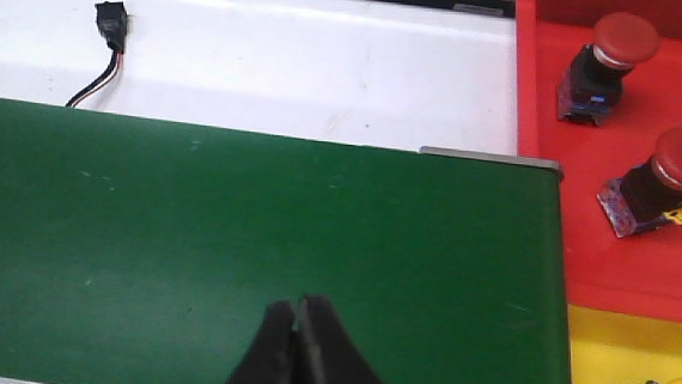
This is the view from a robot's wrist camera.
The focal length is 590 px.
(1) In this wrist-cam shot, is the red plastic tray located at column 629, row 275 on the left or the right side of the fingers? Reply in plain English.
Solution: Going by the photo, right.
(2) From the gripper's perspective, how far above or below its aim is the round red-capped push button located at column 625, row 36? Reply in plain English.
Solution: That's 3.0 cm up, gripper frame.
(3) Would the hand remain short of the round red-capped push button located at column 625, row 36 following a 40 cm forward move along its axis?
Solution: no
(4) Is the round red-capped push button located at column 625, row 36 on the gripper's right or left side? Reply in plain English.
Solution: From what I can see, right.
(5) How far forward of the tool tip is the red plastic tray, along the tool axis? Reply in plain English.
Solution: Approx. 22.6 cm.
